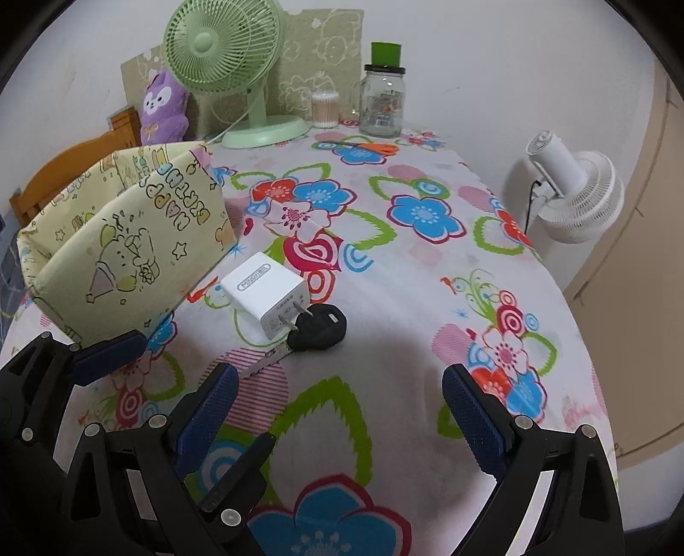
In terms of distance to the camera, which is greater: the white charger plug at pixel (267, 295) or the flowered tablecloth at pixel (427, 299)?

The flowered tablecloth.

In terms of distance to the camera, which is greater: the black-headed key at pixel (319, 327) or the cotton-swab tub at pixel (325, 109)?

The cotton-swab tub.

In terms of distance to the camera, which is greater: the purple plush at pixel (164, 107) or the yellow-green cartoon-print box at pixel (128, 243)?

The purple plush.

In terms of distance to the camera, which is greater: point (237, 104) or point (490, 335)?

Point (237, 104).

In terms of distance to the camera, which is greater: point (317, 410) or point (191, 242)?

Point (191, 242).

In terms of distance to the camera, which is greater: point (479, 323) or point (360, 489)?

Point (479, 323).

